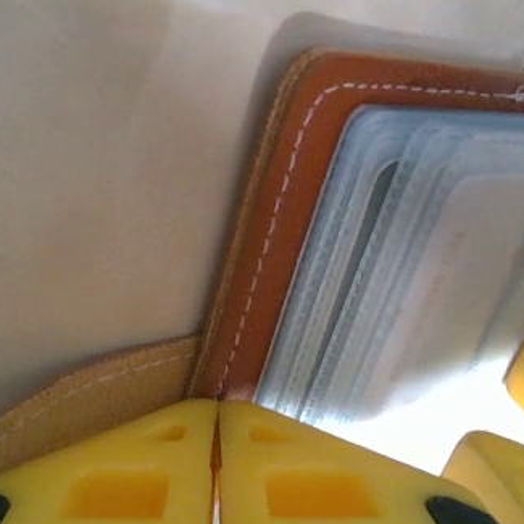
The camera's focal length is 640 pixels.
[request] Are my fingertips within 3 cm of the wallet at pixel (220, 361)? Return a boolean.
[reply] True
